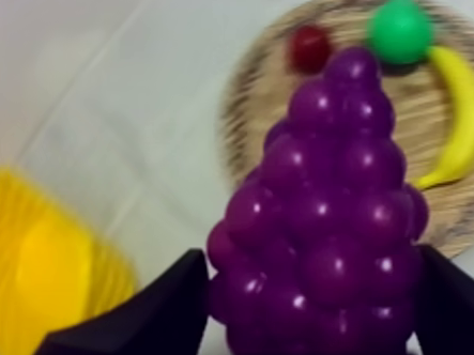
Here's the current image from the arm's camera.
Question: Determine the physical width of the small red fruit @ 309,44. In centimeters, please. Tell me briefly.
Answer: The real width of the small red fruit @ 309,44 is roughly 4.5 cm.

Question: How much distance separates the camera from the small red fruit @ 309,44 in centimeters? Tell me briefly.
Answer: The distance from the camera to the small red fruit @ 309,44 is 41.6 cm.

